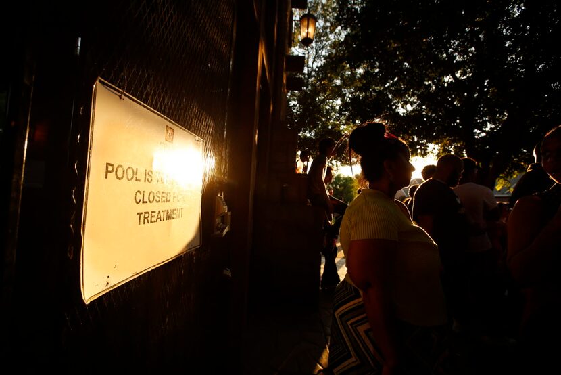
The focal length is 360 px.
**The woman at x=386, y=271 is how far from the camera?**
~1.24 m.

